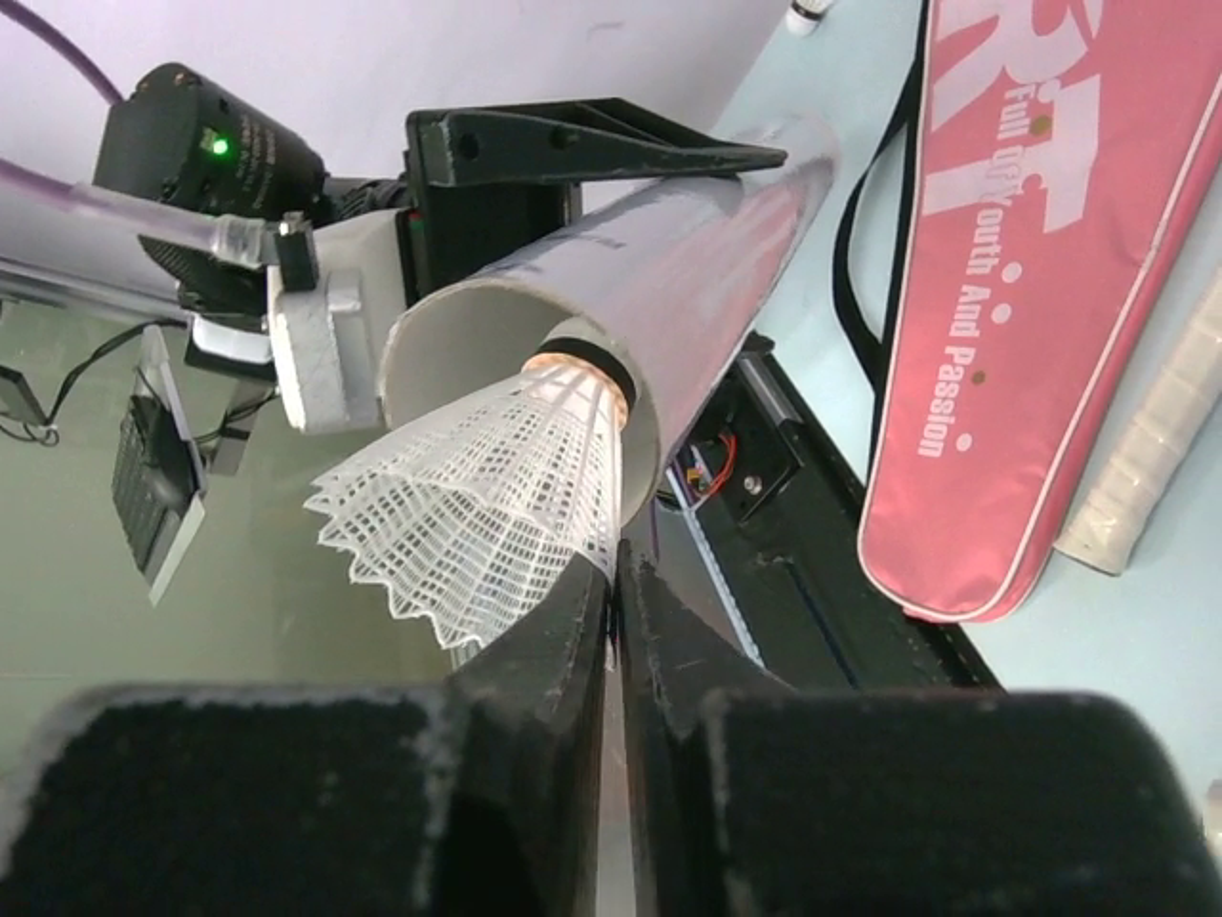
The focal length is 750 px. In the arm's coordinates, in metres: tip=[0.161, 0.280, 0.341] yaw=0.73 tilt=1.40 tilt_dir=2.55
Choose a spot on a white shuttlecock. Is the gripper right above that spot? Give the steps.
White shuttlecock: pixel (468, 507)
Going straight down, the gripper lands at: (1196, 657)
Gap right in the image ≈ -0.018 m
Gap up in the image ≈ 0.008 m
Image right, in the arm's axes = (cos(yaw), sin(yaw)) = (cos(0.73), sin(0.73)) = (0.745, 0.667)
Image up, in the arm's axes = (-sin(yaw), cos(yaw)) = (-0.667, 0.745)
Move = gap right × image right + gap up × image up = -0.018 × (0.745, 0.667) + 0.008 × (-0.667, 0.745) = (-0.019, -0.006) m
Target = tip + move = (0.161, 0.280) + (-0.019, -0.006) = (0.142, 0.274) m
Distance to move = √((-0.019)² + (-0.006)²) = 0.01992 m
Lined up (within 0.02 m)? 0.01992 < 0.02, so yes
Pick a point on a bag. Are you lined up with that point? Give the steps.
Bag: pixel (1066, 134)
Going straight down, the gripper lands at: (1196, 657)
Gap right in the image ≈ 0.009 m, ignoring height (the point only appears left of the landing spot because of the viewpoint)
Gap up in the image ≈ 0.283 m
Image right, in the arm's axes = (cos(yaw), sin(yaw)) = (cos(0.73), sin(0.73)) = (0.745, 0.667)
Image up, in the arm's axes = (-sin(yaw), cos(yaw)) = (-0.667, 0.745)
Move = gap right × image right + gap up × image up = 0.009 × (0.745, 0.667) + 0.283 × (-0.667, 0.745) = (-0.182, 0.217) m
Target = tip + move = (0.161, 0.280) + (-0.182, 0.217) = (-0.021, 0.497) m
Distance to move = √((-0.182)² + 0.217²) = 0.283 m
Lined up (within 0.02 m)? 0.283 ≥ 0.02, so no
